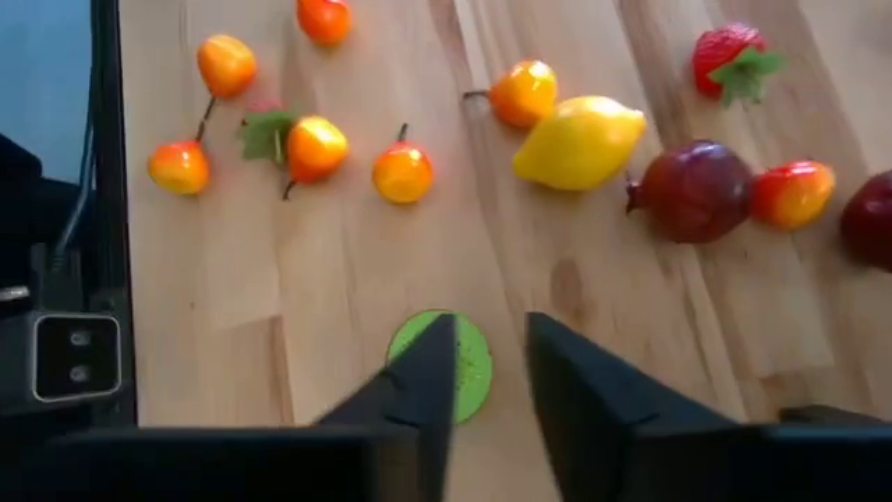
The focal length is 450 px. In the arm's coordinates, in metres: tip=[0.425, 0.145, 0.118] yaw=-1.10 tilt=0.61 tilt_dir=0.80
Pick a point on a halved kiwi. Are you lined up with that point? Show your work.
Halved kiwi: at (473, 368)
Where the gripper would land if lowered vertically: (529, 338)
Gap right in the image ≈ -0.022 m
Gap up in the image ≈ -0.013 m
Image right, in the arm's axes = (cos(yaw), sin(yaw)) = (cos(-1.10), sin(-1.10)) = (0.454, -0.891)
Image up, in the arm's axes = (-sin(yaw), cos(yaw)) = (0.891, 0.454)
Move = gap right × image right + gap up × image up = -0.022 × (0.454, -0.891) + (-0.013) × (0.891, 0.454) = (-0.022, 0.014) m
New position = tip + move = (0.425, 0.145) + (-0.022, 0.014) = (0.403, 0.159) m
Length of the move = √((-0.022)² + 0.014²) = 0.026 m
Lined up (within 0.02 m)? 0.026 ≥ 0.02, so no
